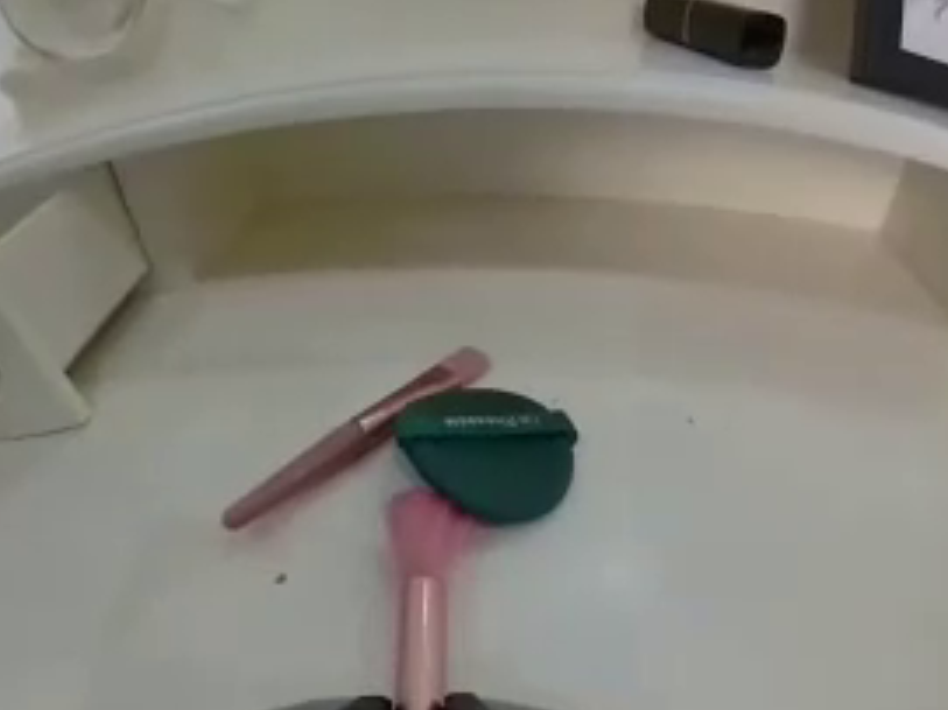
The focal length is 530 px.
Input: how far away is the round green compact seen at [487, 452] from the vanity seen at [362, 36]
1. 11.5 centimeters
2. 93.2 centimeters
3. 23.1 centimeters
4. 46.4 centimeters
Output: 3.
Input: Wider than 2 centimeters? I mean the round green compact seen at [487, 452].
1. No
2. Yes
Output: 2.
Input: At what distance from the camera does the pink brush seen at [362, 431] appear?
1. 16.6 centimeters
2. 46.6 centimeters
3. 27.8 centimeters
Output: 1.
